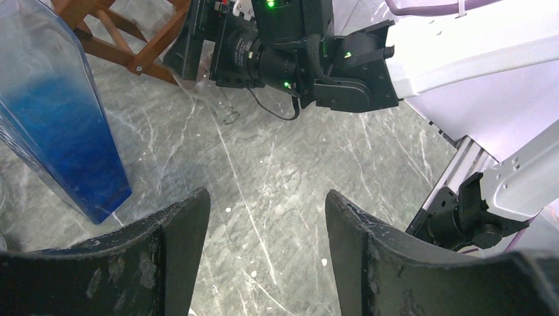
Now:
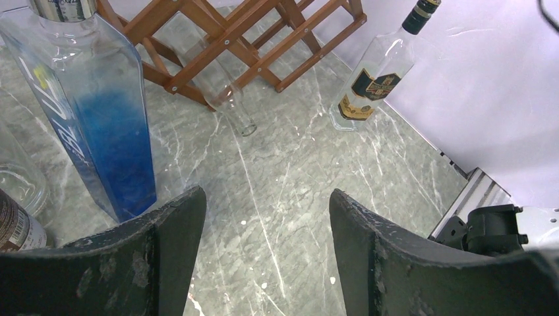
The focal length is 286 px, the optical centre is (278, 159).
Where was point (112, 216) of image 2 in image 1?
[82, 214]
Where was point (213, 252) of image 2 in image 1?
hidden
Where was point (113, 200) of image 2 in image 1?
[78, 200]
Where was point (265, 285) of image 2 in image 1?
[255, 273]
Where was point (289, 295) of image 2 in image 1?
[280, 281]
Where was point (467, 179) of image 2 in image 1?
[456, 147]
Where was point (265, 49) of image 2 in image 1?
hidden
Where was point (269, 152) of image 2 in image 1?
[251, 132]
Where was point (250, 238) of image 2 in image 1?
[236, 226]
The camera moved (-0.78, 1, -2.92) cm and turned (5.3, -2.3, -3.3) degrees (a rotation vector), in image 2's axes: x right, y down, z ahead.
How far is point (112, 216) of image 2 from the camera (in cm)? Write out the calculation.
In image 1: (82, 214)
Lens distortion: small
Corrected for the turn = (82, 214) rotated by (-5.3, 2.3, 3.3) degrees = (91, 229)
Disparity in x = 91 - 112 = -21 px
Pixels from centre = 91 - 278 = -187 px
Depth = (focal length * move right - pixels from centre * move ahead) / disparity = (286 * (-0.78) - (-187) * (-2.92)) / (-21) = (-223.08 - 546.04) / (-21) = -769.12 / (-21) = 36.6 cm
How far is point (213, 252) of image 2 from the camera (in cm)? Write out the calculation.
In image 1: hidden, so can't triangulate
Depth ≈ 39.8 cm
